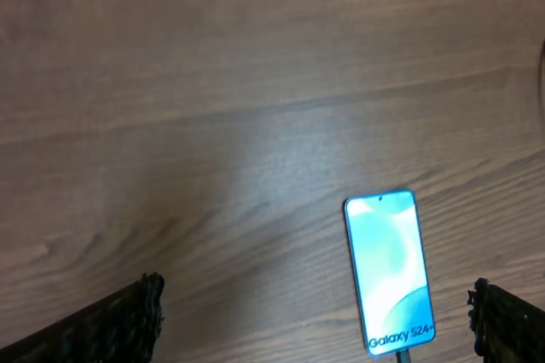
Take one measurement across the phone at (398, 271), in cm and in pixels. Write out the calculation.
Actual size ≈ 7.4 cm
Opposite edges: (354, 278), (425, 267)
Size in pixels = √((425 - 354)² + (278 - 267)²) = 72 px
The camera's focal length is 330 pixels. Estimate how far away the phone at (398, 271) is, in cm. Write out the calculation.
Depth = focal length × actual size / size in pixels = 330 × 7.4 / 72 = 33.9 cm
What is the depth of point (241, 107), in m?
0.304
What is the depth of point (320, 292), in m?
0.313
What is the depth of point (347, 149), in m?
0.325
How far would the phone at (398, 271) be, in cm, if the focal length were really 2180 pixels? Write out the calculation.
Depth = focal length × actual size / size in pixels = 2180 × 7.4 / 72 = 224.1 cm
